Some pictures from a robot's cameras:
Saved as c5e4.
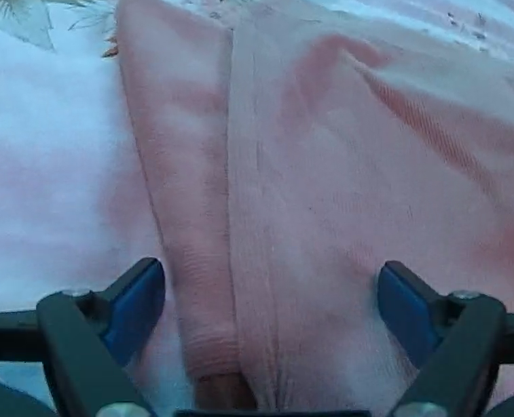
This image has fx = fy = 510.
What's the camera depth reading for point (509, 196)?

7.2 inches.

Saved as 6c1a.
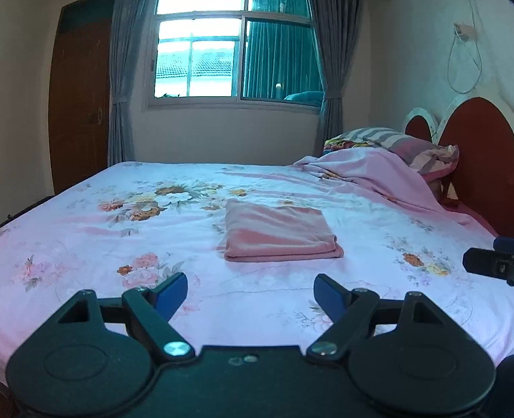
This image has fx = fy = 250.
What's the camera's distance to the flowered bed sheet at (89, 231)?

21.1 inches.

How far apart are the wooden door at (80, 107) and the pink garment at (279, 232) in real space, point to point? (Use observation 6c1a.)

89.5 inches.

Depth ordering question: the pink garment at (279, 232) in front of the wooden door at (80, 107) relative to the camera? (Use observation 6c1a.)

Yes.

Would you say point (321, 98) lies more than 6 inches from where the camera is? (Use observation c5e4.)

Yes.

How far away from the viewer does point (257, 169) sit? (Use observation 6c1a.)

49.8 inches.

